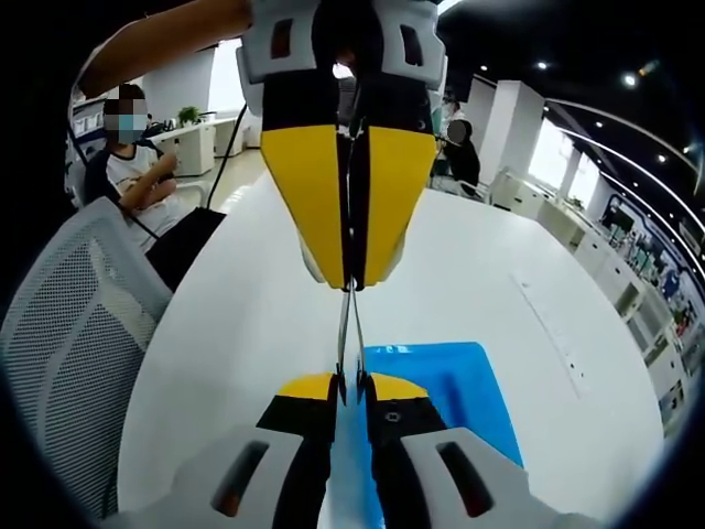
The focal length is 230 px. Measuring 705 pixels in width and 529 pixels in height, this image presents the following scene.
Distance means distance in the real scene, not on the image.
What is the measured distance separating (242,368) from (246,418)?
0.05 m

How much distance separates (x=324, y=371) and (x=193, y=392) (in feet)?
0.43

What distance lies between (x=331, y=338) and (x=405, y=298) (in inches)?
4.77

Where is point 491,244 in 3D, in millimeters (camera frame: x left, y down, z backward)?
(-338, -62, -503)

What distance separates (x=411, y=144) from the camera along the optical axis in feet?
0.20

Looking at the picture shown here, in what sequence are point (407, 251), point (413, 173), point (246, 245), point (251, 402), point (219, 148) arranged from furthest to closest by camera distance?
point (219, 148), point (407, 251), point (246, 245), point (251, 402), point (413, 173)

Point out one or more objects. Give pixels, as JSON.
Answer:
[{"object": "office chair", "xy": [66, 332]}, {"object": "thin metal tweezers", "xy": [344, 330]}]

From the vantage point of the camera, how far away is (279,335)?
0.23 meters

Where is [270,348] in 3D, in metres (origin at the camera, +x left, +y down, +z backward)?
(0.084, 0.079, -0.213)

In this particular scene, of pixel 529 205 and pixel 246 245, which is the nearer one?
pixel 246 245

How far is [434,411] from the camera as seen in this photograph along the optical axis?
2.73 inches

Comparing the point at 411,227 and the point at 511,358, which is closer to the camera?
the point at 511,358

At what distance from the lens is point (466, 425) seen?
168mm

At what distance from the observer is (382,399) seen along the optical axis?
79 millimetres

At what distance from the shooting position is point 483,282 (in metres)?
0.37

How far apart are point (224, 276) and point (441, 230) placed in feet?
1.44

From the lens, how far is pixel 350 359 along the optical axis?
221 mm

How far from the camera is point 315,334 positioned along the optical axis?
9.36 inches
